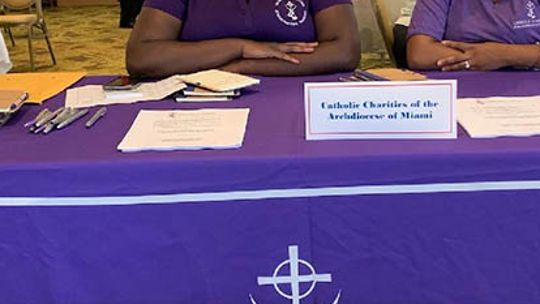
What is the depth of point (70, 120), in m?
1.41
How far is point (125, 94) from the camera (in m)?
1.59
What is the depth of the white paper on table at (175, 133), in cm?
131.8
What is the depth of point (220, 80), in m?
1.63
